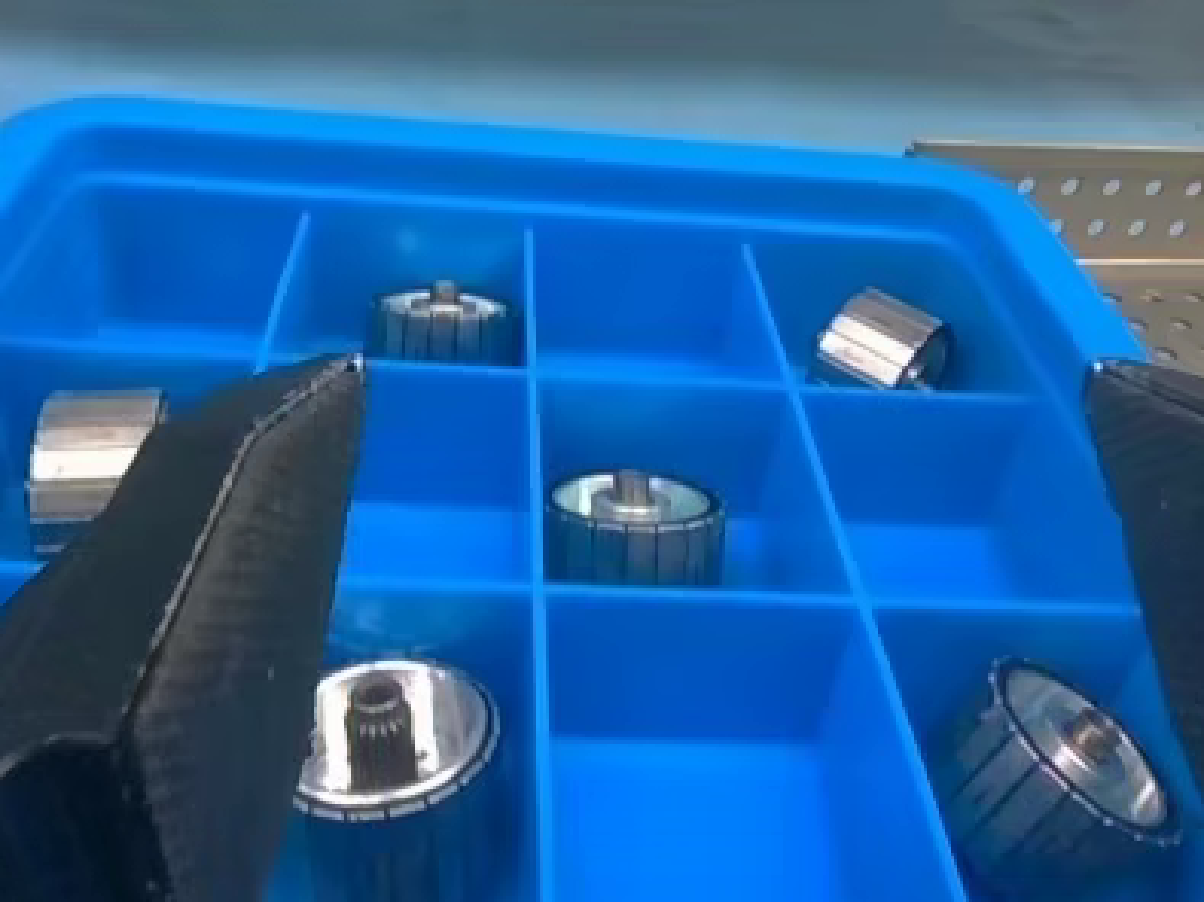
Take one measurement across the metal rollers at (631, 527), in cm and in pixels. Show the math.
Real size ≈ 3.2 cm
Edge pixels: (547, 527), (723, 527)
Apparent size = 723 − 547 = 176 px
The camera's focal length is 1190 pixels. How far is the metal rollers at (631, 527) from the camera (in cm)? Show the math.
Distance = focal length × real size / apparent size = 1190 × 3.2 / 176 = 21.6 cm
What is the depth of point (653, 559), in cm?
20.7
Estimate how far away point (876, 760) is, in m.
0.177
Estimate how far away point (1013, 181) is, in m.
0.361
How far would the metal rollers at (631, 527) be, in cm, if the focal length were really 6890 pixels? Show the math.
Distance = focal length × real size / apparent size = 6890 × 3.2 / 176 = 125.3 cm
